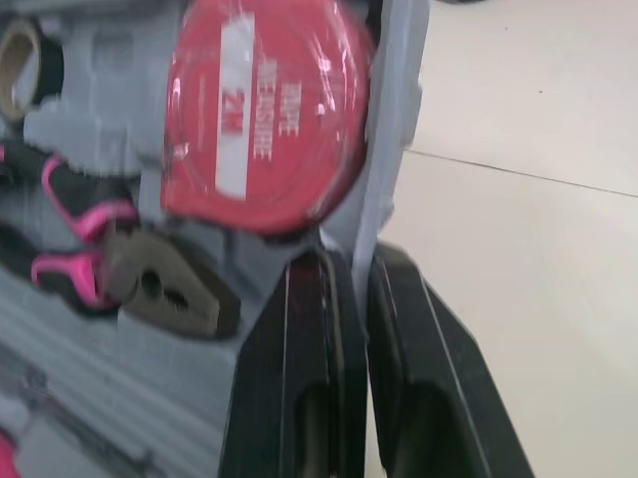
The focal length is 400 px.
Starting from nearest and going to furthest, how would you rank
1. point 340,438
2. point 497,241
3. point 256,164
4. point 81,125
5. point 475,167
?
point 340,438, point 256,164, point 81,125, point 497,241, point 475,167

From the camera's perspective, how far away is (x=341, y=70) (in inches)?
3.16

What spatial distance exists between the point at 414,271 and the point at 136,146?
0.10m

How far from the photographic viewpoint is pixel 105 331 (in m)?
0.14

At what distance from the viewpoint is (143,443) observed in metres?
0.14

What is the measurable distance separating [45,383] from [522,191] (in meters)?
0.27

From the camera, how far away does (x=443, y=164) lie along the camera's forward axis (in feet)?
0.89

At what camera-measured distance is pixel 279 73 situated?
0.09 meters

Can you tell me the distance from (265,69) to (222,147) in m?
0.02

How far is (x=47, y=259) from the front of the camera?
135 mm

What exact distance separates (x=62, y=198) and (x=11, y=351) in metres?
0.08

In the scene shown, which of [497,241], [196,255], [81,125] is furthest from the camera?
[497,241]

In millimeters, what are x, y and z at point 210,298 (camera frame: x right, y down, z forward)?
(-28, 15, 105)

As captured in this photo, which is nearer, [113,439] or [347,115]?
[347,115]

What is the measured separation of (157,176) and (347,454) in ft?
0.32

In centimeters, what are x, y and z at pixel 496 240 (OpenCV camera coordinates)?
(9.9, 0.0, 22.3)

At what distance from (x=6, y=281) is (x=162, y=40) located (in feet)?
0.41

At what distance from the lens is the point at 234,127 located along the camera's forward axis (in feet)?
0.30

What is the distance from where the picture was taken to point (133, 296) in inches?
4.66

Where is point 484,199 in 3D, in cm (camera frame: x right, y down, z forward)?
(10.2, -2.5, 24.5)

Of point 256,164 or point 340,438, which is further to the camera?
point 256,164

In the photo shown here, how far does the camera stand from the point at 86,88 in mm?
146

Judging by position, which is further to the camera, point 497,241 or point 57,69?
point 497,241
